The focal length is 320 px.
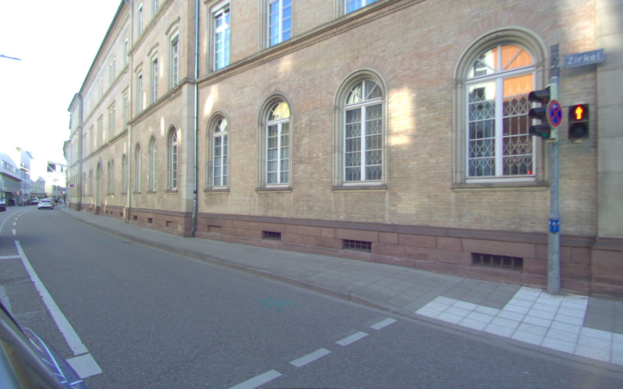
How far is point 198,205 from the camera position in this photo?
12.4 m

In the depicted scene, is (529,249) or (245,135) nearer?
(529,249)

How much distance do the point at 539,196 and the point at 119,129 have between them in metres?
25.4

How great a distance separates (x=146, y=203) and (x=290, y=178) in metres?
10.2

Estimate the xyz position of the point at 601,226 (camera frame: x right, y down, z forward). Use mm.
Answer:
(4628, 510, 5076)

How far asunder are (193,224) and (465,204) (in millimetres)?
9555

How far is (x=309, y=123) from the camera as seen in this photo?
8923mm

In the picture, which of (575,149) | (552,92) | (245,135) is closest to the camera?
(552,92)

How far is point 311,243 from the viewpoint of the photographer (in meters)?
8.72

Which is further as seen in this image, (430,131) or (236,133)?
(236,133)

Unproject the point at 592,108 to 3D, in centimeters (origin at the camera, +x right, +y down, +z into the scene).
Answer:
(432, -124, 489)

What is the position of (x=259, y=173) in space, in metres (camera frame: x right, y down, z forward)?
(-1.49, -0.62, 10.25)

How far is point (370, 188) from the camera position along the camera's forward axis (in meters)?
7.67

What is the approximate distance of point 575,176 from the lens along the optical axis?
5306 millimetres

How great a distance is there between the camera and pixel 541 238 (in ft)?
18.0

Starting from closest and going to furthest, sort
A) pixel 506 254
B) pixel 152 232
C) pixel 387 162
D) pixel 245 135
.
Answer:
pixel 506 254 < pixel 387 162 < pixel 245 135 < pixel 152 232

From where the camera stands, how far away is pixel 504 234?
19.4ft

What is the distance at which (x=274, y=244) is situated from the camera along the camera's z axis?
9538 millimetres

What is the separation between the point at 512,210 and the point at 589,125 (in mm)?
1692

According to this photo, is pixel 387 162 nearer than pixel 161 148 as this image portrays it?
Yes

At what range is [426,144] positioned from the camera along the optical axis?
6.85 m

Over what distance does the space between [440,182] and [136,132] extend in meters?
17.6

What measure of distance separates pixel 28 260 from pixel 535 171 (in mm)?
11357
